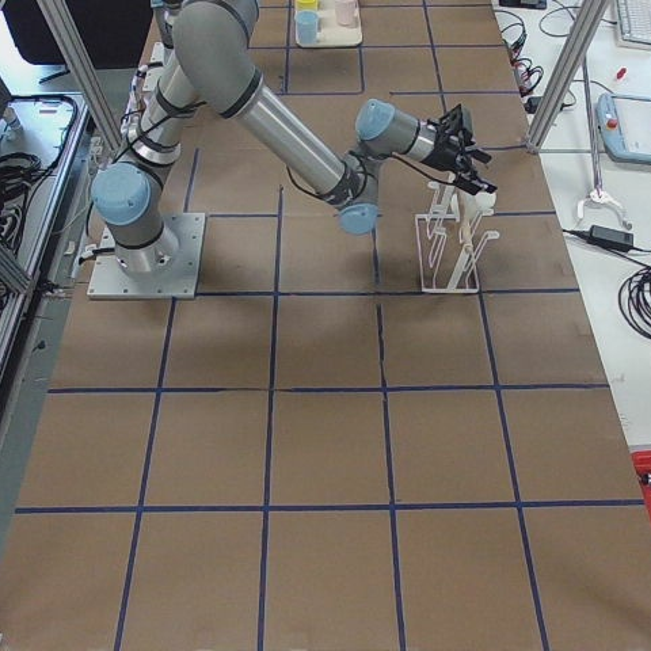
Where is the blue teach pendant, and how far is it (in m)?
(628, 128), 1.519 m
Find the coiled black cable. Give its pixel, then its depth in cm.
(639, 303), 124.0 cm
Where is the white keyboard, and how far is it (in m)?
(638, 29), 1.764 m
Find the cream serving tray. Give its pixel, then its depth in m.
(332, 33), 1.687 m
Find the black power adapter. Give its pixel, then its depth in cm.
(609, 236), 133.1 cm
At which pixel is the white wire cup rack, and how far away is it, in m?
(446, 263), 1.212 m
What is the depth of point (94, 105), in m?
1.26
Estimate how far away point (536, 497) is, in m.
0.95
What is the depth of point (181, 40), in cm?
75.1
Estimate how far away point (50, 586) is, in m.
0.88
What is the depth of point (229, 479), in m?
0.97
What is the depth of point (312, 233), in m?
1.27
